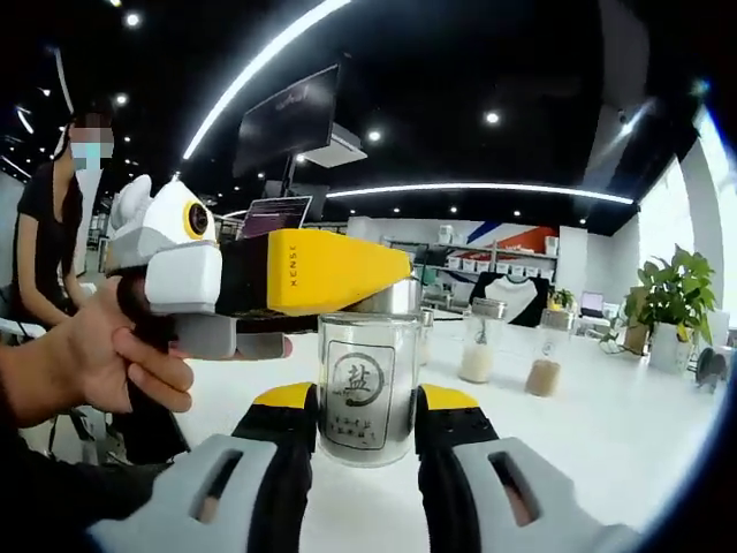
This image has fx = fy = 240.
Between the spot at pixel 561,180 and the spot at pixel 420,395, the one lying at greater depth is the spot at pixel 561,180.
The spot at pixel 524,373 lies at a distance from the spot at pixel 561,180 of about 14.3 feet.
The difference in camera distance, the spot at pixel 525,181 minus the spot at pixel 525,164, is 1.6 feet.
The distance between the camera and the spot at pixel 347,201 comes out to 18.5 feet.
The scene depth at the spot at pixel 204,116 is 8.5 feet.
